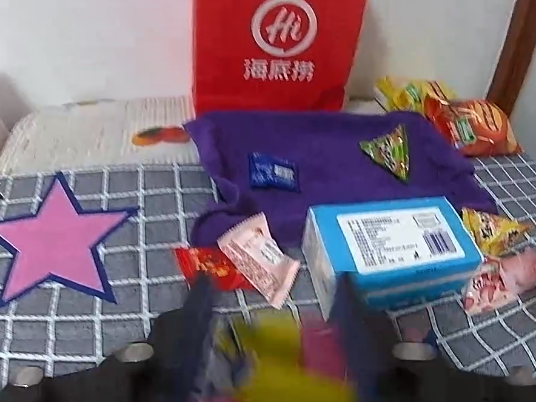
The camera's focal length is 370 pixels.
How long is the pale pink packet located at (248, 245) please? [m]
Probably 0.073 m.
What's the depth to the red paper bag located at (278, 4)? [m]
Approximately 0.424 m.
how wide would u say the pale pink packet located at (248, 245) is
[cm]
Around 3.9 cm, I'd say.
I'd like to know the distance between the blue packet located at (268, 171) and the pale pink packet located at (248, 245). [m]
That's roughly 0.122 m.
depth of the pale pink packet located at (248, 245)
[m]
It's roughly 0.322 m from the lens.
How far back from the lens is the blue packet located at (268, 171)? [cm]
I'd say 42.2 cm.
